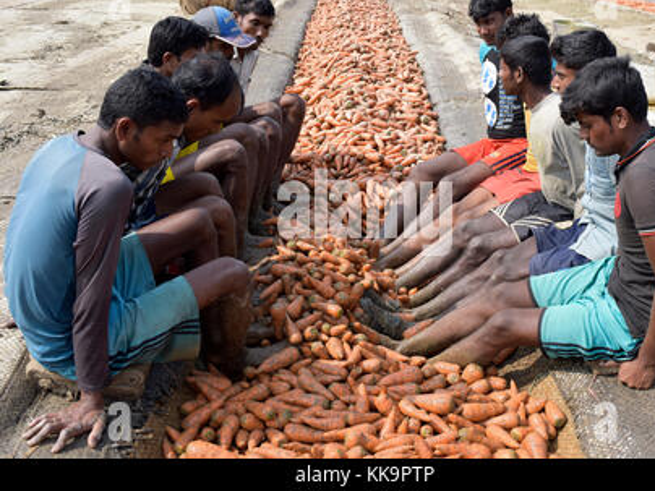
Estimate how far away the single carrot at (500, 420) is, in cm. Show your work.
Opposite edges: (485, 422), (519, 418)
Actual size ≈ 12.6 cm
Size in pixels = √((519 − 485)² + (422 − 418)²) = 34 px
Focal length ≈ 670 px
Depth = focal length × actual size / size in pixels = 670 × 12.6 / 34 = 248.3 cm
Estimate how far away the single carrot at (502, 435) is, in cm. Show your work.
Opposite edges: (485, 429), (518, 445)
Actual size ≈ 13.5 cm
Size in pixels = √((518 − 485)² + (445 − 429)²) = 37 px
Depth = focal length × actual size / size in pixels = 670 × 13.5 / 37 = 244.5 cm
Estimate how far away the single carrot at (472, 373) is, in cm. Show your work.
Opposite edges: (461, 373), (484, 373)
Actual size ≈ 9.4 cm
Size in pixels = 484 − 461 = 23 px
Depth = focal length × actual size / size in pixels = 670 × 9.4 / 23 = 273.8 cm
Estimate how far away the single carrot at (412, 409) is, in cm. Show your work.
Opposite edges: (400, 400), (428, 421)
Actual size ≈ 13.6 cm
Size in pixels = √((428 − 400)² + (421 − 400)²) = 35 px
Depth = focal length × actual size / size in pixels = 670 × 13.6 / 35 = 260.3 cm
